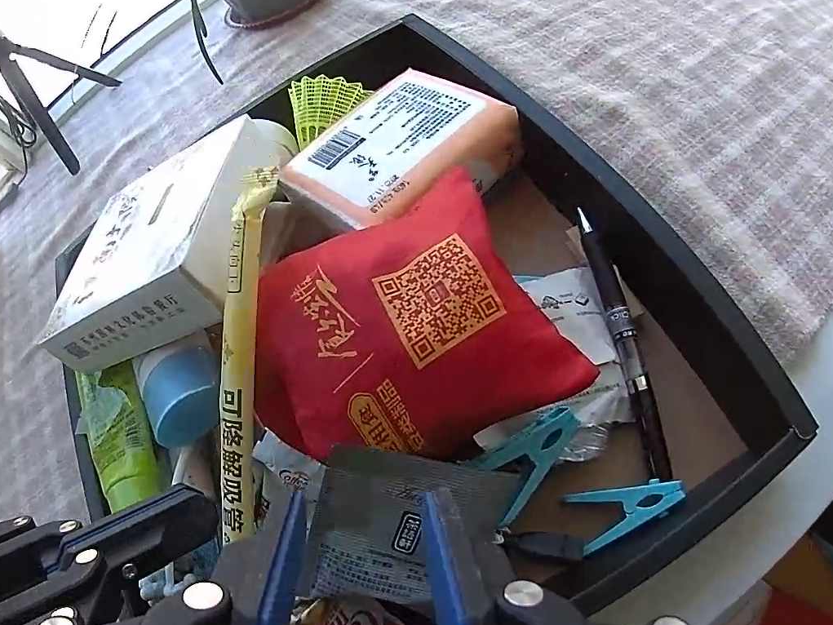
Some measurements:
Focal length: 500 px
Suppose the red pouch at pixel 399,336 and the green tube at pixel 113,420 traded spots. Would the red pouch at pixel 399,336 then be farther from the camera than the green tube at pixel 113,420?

Yes.

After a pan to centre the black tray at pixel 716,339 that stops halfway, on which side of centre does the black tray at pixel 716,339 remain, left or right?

Right.

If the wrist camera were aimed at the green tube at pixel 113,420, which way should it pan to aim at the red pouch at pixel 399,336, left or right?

Right.

